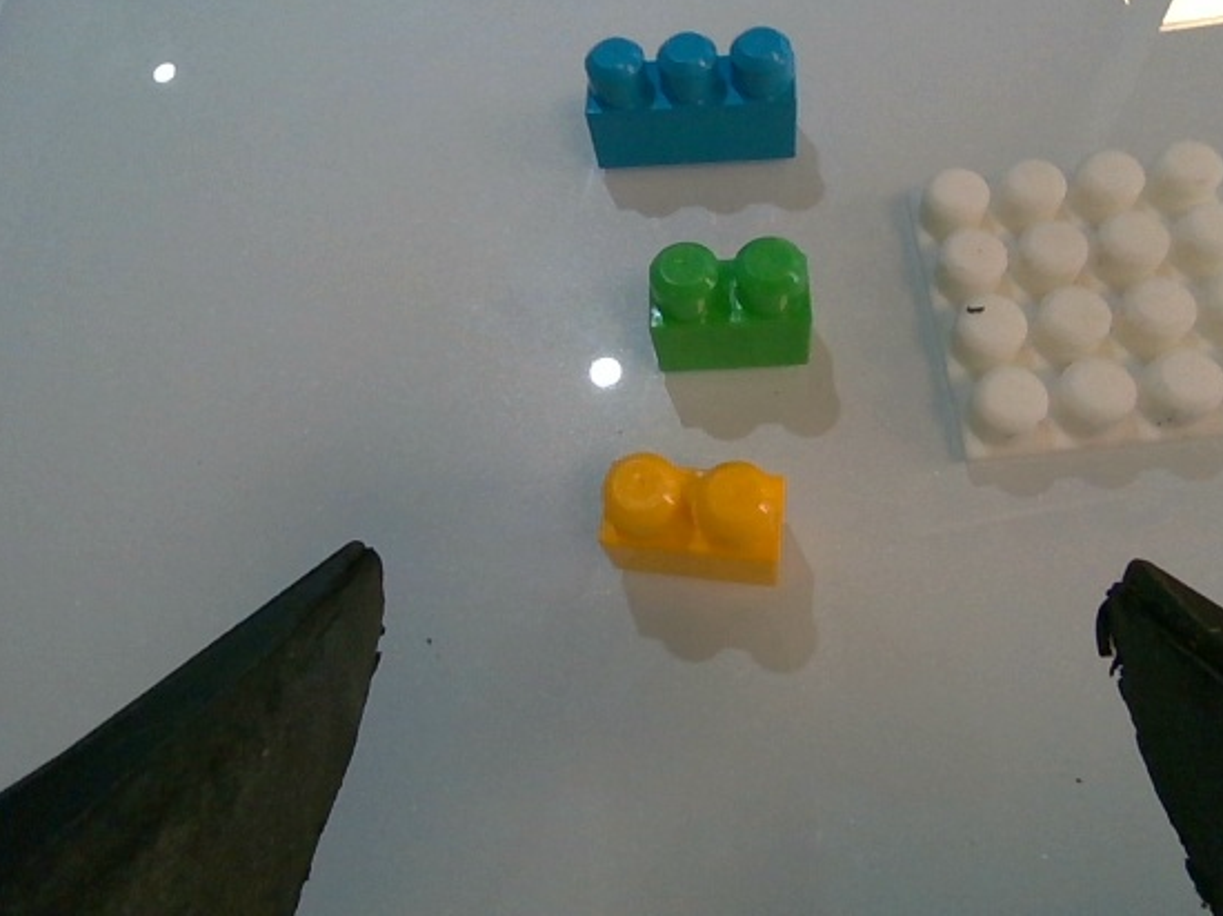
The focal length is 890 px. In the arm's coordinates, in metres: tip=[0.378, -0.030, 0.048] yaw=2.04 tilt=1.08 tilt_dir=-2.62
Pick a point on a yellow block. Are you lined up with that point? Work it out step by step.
Yellow block: pixel (674, 521)
Where the gripper would land, going straight down: (734, 819)
Offset right in the image ≈ -0.017 m
Offset up in the image ≈ 0.085 m
Image right, in the arm's axes = (cos(yaw), sin(yaw)) = (cos(2.04), sin(2.04)) = (-0.452, 0.892)
Image up, in the arm's axes = (-sin(yaw), cos(yaw)) = (-0.892, -0.452)
Move = offset right × image right + offset up × image up = -0.017 × (-0.452, 0.892) + 0.085 × (-0.892, -0.452) = (-0.068, -0.054) m
Goal = tip + move = (0.378, -0.030) + (-0.068, -0.054) = (0.310, -0.084) m
Length of the move = √((-0.068)² + (-0.054)²) = 0.087 m
Lined up (within 0.02 m)? 0.087 ≥ 0.02, so no
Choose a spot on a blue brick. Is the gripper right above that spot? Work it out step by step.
Blue brick: pixel (690, 105)
Where the gripper would land, going straight down: (734, 819)
Offset right in the image ≈ -0.010 m
Offset up in the image ≈ 0.279 m
Image right, in the arm's axes = (cos(yaw), sin(yaw)) = (cos(2.04), sin(2.04)) = (-0.452, 0.892)
Image up, in the arm's axes = (-sin(yaw), cos(yaw)) = (-0.892, -0.452)
Move = offset right × image right + offset up × image up = -0.010 × (-0.452, 0.892) + 0.279 × (-0.892, -0.452) = (-0.244, -0.135) m
Goal = tip + move = (0.378, -0.030) + (-0.244, -0.135) = (0.134, -0.165) m
Length of the move = √((-0.244)² + (-0.135)²) = 0.279 m
Lined up (within 0.02 m)? 0.279 ≥ 0.02, so no
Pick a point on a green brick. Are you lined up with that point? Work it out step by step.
Green brick: pixel (719, 314)
Where the gripper would land, going straight down: (734, 819)
Offset right in the image ≈ 0.000 m
Offset up in the image ≈ 0.168 m
Image right, in the arm's axes = (cos(yaw), sin(yaw)) = (cos(2.04), sin(2.04)) = (-0.452, 0.892)
Image up, in the arm's axes = (-sin(yaw), cos(yaw)) = (-0.892, -0.452)
Move = offset right × image right + offset up × image up = 0.000 × (-0.452, 0.892) + 0.168 × (-0.892, -0.452) = (-0.150, -0.076) m
Goal = tip + move = (0.378, -0.030) + (-0.150, -0.076) = (0.228, -0.106) m
Length of the move = √((-0.150)² + (-0.076)²) = 0.168 m
Lined up (within 0.02 m)? 0.168 ≥ 0.02, so no
